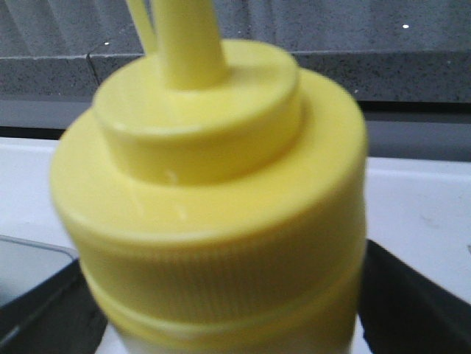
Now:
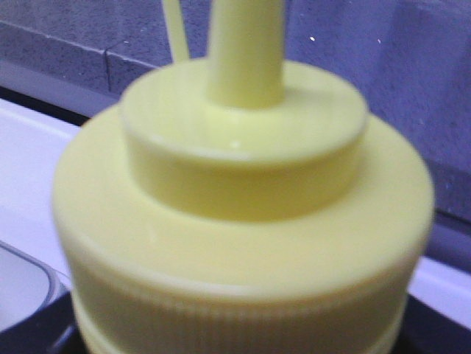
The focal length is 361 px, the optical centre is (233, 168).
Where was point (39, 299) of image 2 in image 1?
hidden
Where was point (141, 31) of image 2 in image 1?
[120, 32]
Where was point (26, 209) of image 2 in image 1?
[50, 217]
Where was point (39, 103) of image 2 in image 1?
[47, 131]
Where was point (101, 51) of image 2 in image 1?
[84, 56]
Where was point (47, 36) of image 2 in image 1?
[35, 58]
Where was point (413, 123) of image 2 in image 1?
[400, 33]
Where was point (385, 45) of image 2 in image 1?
out of view
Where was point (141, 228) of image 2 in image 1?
moved
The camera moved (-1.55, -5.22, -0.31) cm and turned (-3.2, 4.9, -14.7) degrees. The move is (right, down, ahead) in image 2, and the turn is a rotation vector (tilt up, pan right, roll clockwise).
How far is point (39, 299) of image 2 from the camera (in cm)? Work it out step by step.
In image 1: hidden, so can't triangulate
Depth ≈ 20.6 cm
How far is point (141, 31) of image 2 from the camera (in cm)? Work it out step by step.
In image 1: (120, 32)
Lens distortion: small
Corrected for the turn = (120, 32) rotated by (3.2, -4.9, 14.7) degrees = (126, -25)
Disparity in y = -25 - 31 = -56 px
Pixels from centre = -25 - 168 = -193 px
Depth = (focal length * move down - pixels from centre * move ahead) / disparity = (361 * (-5.22) - (-193) * (-0.31)) / (-56) = (-1884.42 - 59.83) / (-56) = -1944.25 / (-56) = 34.7 cm
